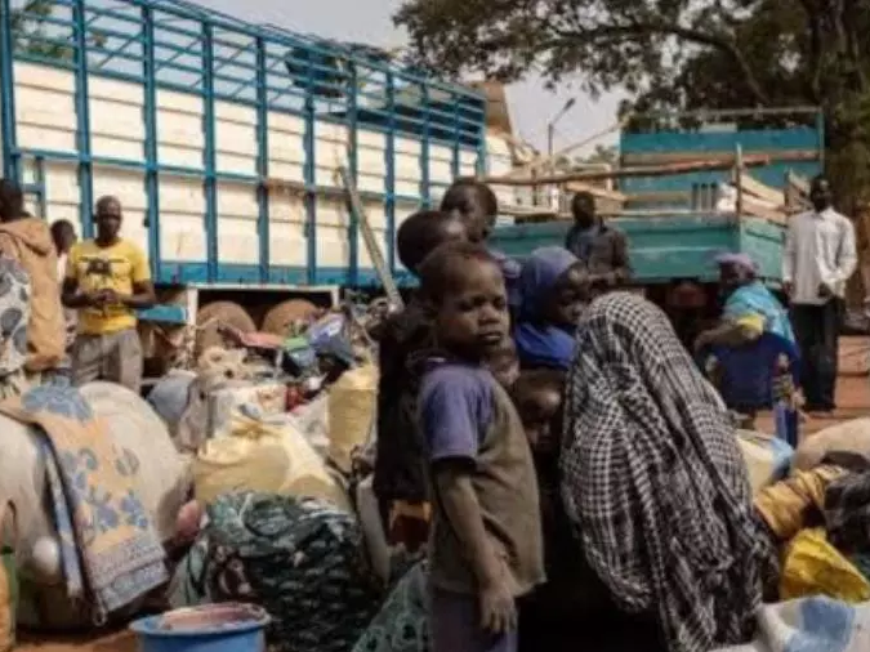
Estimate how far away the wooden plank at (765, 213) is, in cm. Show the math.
Opposite edges: (736, 207), (788, 214)
True size ≈ 44.0 cm
Size in pixels = sqrt((788 - 736)^2 + (214 - 207)^2) = 52 px
Focal length ≈ 1410 px
Depth = focal length * true size / size in pixels = 1410 * 44.0 / 52 = 1193.1 cm
